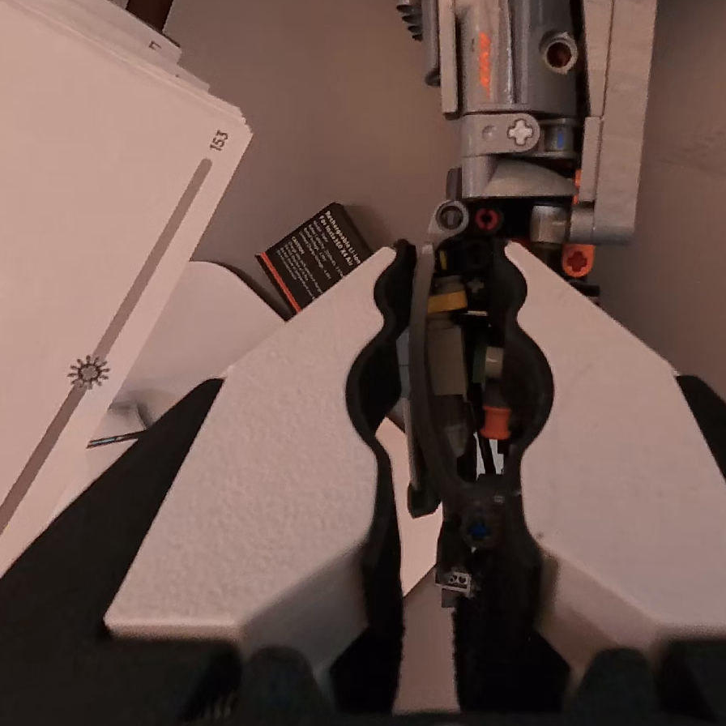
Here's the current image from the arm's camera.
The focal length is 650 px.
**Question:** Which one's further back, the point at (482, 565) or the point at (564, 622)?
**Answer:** The point at (482, 565)

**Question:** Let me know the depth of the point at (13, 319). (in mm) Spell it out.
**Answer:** One hundred twenty-four millimetres

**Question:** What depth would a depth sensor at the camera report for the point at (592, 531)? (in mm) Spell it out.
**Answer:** Seventy millimetres

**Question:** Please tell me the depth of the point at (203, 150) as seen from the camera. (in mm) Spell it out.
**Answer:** One hundred forty-four millimetres

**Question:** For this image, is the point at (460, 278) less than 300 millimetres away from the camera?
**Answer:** Yes

